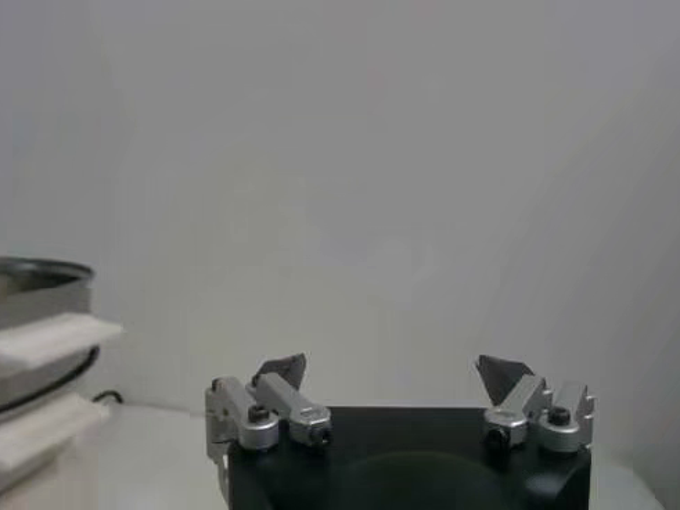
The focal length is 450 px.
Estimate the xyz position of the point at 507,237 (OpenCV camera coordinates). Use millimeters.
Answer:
(196, -20, 516)

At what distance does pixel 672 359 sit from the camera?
0.496 m

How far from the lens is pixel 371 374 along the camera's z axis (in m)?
0.572

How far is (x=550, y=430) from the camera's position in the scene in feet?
0.472

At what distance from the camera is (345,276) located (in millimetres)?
566

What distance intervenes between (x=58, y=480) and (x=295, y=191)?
1.195 feet

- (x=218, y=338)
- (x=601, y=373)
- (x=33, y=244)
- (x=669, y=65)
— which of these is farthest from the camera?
(x=33, y=244)

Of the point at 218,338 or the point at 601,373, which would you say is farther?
the point at 218,338

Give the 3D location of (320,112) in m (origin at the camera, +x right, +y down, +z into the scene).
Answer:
(-0.022, -0.171, 0.550)

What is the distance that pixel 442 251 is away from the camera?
1.754 ft

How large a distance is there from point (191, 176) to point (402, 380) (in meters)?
0.377

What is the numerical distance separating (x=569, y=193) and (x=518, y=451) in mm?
429

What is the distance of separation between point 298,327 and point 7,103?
50.3 centimetres

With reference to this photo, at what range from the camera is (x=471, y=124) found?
1.668 feet

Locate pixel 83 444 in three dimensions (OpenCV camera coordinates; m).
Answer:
(-0.221, 0.164, 0.405)

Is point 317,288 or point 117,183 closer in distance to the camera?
point 317,288

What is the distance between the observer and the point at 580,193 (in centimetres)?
49.3

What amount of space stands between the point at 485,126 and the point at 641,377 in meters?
0.346

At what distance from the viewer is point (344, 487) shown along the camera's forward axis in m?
0.124

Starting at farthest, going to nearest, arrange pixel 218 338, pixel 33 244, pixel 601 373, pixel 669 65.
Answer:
1. pixel 33 244
2. pixel 218 338
3. pixel 601 373
4. pixel 669 65

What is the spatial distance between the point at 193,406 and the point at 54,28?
1.750ft

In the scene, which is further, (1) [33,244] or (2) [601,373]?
(1) [33,244]

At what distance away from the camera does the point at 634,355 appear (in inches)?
19.80
